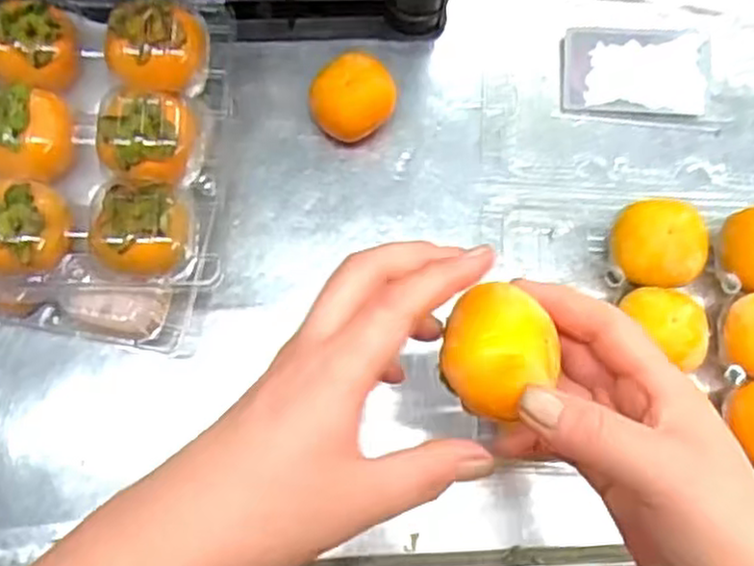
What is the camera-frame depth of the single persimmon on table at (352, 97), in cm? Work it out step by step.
Opposite edges: (352, 51), (352, 143)
True size across the view ≈ 6.1 cm
Apparent size = 143 - 51 = 92 px
Focal length ≈ 750 px
Distance = focal length · true size / apparent size = 750 · 6.1 / 92 = 49.7 cm
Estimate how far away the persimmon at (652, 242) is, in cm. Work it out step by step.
Opposite edges: (608, 242), (709, 242)
True size across the view ≈ 6.3 cm
Apparent size = 709 - 608 = 101 px
Distance = focal length · true size / apparent size = 750 · 6.3 / 101 = 46.8 cm
